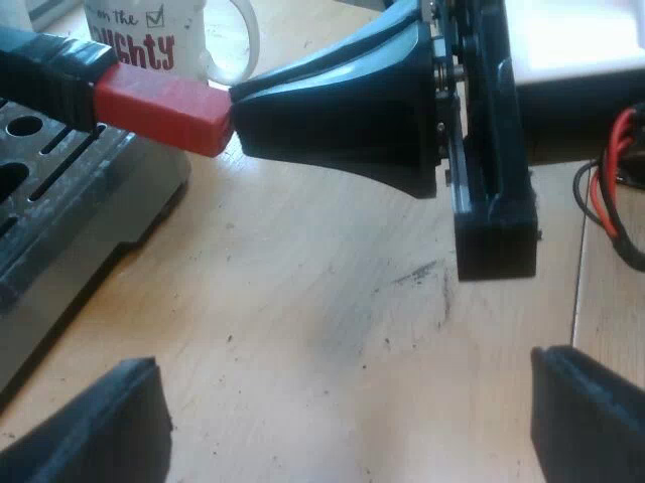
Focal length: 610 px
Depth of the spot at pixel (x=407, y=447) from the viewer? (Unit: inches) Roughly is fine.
Around 11 inches.

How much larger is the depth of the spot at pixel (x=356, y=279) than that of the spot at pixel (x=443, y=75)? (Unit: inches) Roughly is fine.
It's 7 inches farther away.

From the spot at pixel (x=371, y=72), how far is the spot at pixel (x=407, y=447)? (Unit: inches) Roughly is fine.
Around 7 inches, point to point.

